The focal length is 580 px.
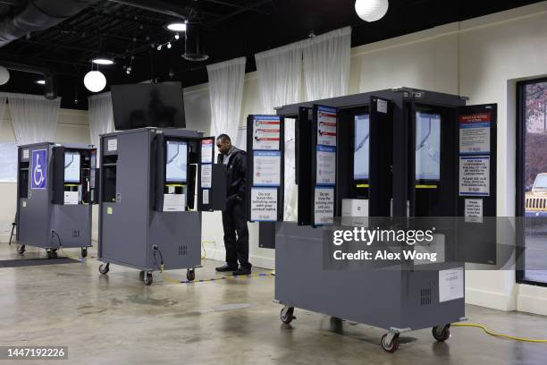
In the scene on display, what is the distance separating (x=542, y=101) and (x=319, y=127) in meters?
2.68

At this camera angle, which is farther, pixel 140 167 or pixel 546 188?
pixel 140 167

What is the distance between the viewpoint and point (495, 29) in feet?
18.7

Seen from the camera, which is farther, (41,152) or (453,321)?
(41,152)

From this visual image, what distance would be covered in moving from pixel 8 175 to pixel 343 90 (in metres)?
8.45

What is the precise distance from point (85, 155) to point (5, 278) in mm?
2614

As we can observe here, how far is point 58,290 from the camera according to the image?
250 inches

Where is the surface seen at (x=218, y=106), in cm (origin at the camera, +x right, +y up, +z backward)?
(-87, 120, -911)

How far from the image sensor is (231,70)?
8.90 m

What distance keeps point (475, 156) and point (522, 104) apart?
178cm

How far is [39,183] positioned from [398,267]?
273 inches

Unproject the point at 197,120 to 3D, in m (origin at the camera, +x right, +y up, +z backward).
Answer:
(-1.30, 1.07, -9.95)

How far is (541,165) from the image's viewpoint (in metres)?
5.60

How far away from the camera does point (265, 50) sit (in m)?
8.21

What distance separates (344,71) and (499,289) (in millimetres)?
3070

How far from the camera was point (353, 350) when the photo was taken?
4105mm

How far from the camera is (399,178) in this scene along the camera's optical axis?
3.95 meters

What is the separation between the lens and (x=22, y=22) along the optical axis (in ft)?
22.7

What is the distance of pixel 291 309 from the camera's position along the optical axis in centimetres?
486

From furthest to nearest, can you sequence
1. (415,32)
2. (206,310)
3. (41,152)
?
(41,152)
(415,32)
(206,310)

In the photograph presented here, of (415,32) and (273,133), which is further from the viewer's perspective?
(415,32)

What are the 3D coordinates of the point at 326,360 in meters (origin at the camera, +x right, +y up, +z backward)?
(0.35, -1.19, -3.84)

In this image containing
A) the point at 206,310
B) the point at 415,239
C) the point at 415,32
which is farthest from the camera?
the point at 415,32
